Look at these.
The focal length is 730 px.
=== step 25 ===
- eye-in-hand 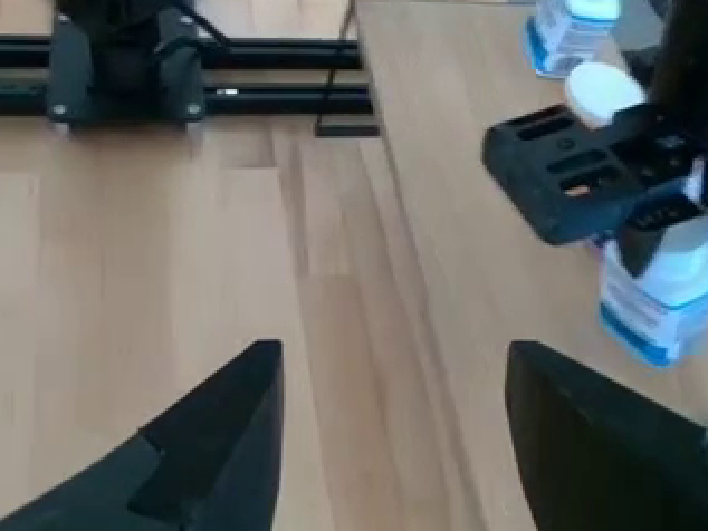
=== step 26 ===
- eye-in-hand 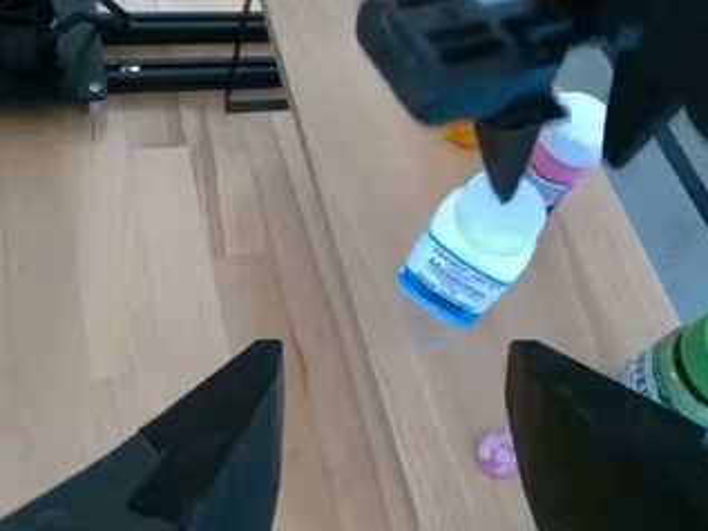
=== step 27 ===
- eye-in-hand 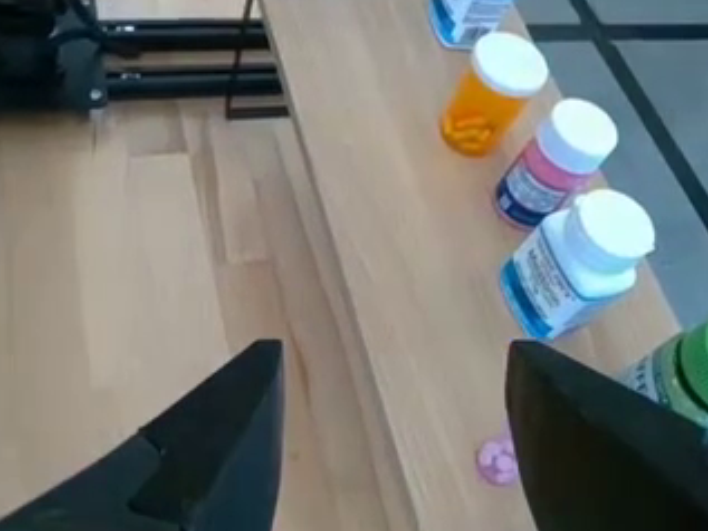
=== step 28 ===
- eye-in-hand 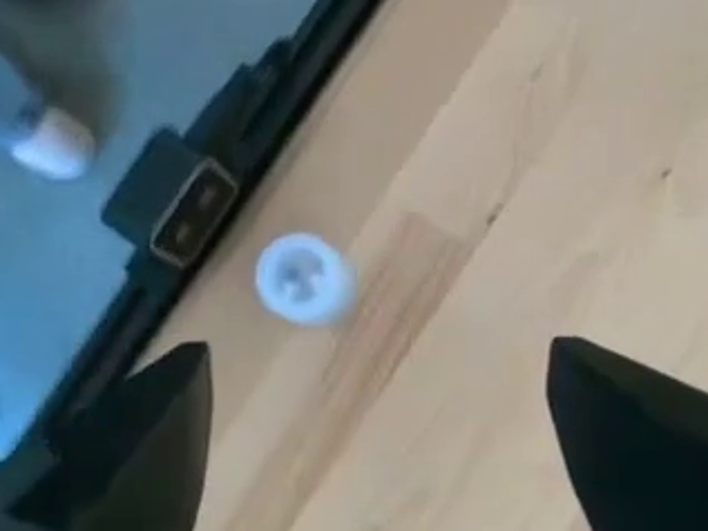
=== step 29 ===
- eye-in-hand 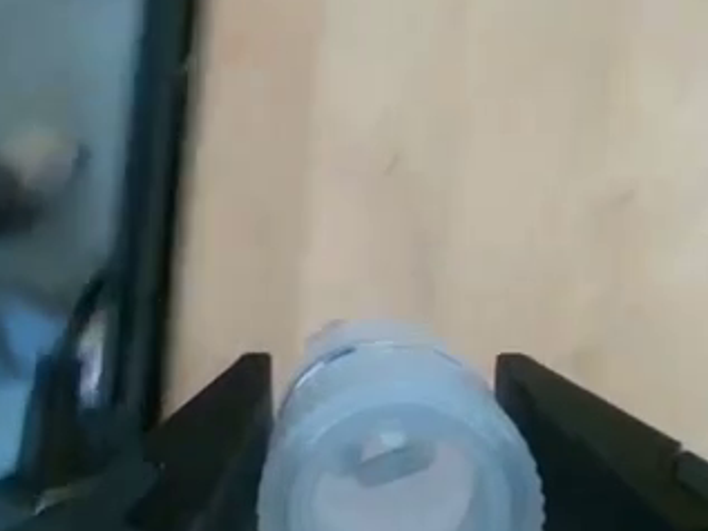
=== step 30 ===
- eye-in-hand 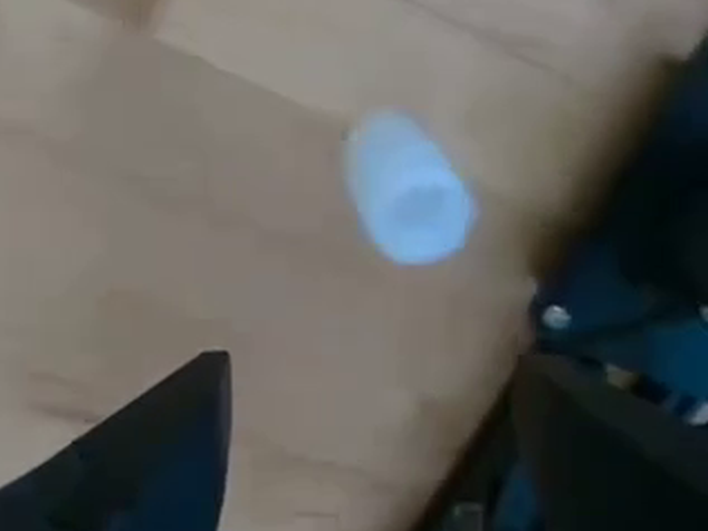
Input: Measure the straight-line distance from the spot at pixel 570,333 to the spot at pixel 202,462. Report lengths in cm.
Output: about 21.9 cm
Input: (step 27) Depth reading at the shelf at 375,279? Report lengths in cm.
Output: about 39.4 cm
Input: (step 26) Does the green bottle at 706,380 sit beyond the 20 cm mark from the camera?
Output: yes
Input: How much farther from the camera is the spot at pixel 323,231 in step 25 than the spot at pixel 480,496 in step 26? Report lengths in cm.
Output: 24.0 cm
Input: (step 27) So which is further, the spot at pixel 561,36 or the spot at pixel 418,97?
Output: the spot at pixel 561,36
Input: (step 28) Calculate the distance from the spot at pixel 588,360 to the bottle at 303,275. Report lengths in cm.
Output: about 17.7 cm
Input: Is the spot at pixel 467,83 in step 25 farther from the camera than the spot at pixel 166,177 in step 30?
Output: yes
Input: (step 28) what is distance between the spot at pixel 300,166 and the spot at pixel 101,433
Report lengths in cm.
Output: about 26.7 cm
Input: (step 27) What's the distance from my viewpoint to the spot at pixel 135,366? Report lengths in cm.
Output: about 48.5 cm
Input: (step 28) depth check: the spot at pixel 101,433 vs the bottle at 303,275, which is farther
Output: the bottle at 303,275
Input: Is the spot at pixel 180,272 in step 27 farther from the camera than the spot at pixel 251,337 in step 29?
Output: yes
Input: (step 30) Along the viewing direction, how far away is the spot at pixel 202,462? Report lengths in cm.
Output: about 8.2 cm
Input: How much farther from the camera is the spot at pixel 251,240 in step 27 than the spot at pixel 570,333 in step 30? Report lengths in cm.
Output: 28.2 cm
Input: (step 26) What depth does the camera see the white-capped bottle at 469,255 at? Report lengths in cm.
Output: about 34.1 cm
